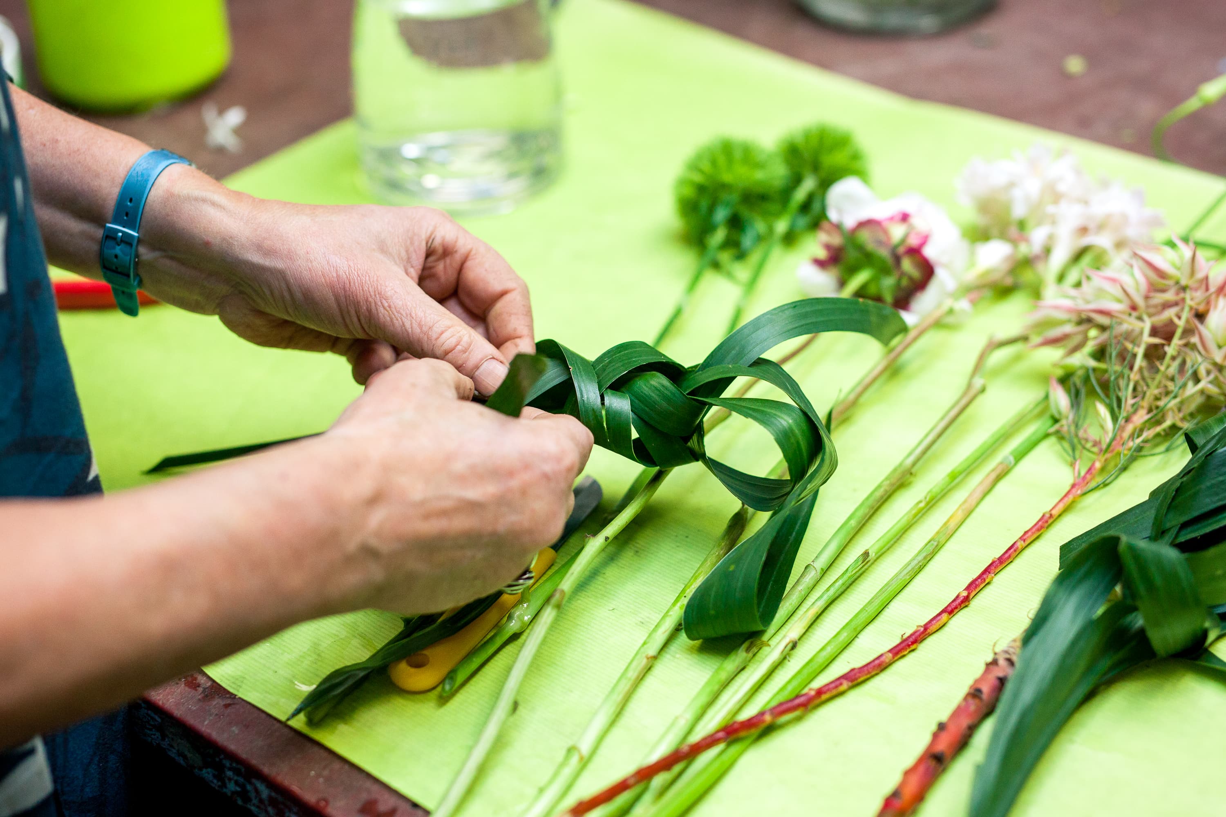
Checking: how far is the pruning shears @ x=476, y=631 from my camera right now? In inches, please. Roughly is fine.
roughly 23 in
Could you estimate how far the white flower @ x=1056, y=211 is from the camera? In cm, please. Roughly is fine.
roughly 75 cm
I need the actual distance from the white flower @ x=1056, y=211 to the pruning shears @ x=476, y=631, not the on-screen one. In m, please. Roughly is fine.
roughly 0.38 m
